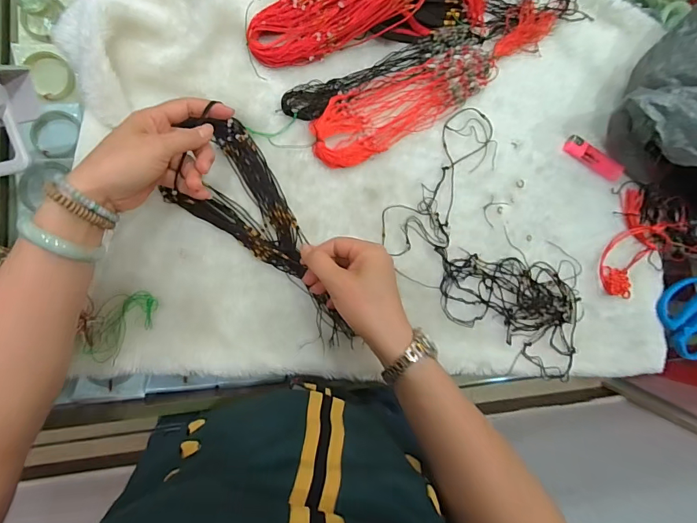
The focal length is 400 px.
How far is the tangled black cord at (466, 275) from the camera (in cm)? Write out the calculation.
Endpoints: (442, 133), (573, 361)
Actual span ≈ 31.4 cm
Apparent span = √((573 − 442)² + (361 − 133)²) = 263 px
Distance from the camera = focal length × actual span ÷ apparent span = 400 × 31.4 ÷ 263 = 47.8 cm
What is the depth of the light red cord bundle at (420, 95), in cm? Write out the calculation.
Endpoints: (313, 148), (554, 26)
Actual span ≈ 31.6 cm
Apparent span = √((554 − 313)² + (148 − 26)²) = 270 px
Distance from the camera = focal length × actual span ÷ apparent span = 400 × 31.6 ÷ 270 = 46.8 cm
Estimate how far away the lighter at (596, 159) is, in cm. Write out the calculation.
Endpoints: (565, 140), (620, 177)
Actual span ≈ 8.3 cm
Apparent span = √((620 − 565)² + (177 − 140)²) = 66 px
Distance from the camera = focal length × actual span ÷ apparent span = 400 × 8.3 ÷ 66 = 50.3 cm
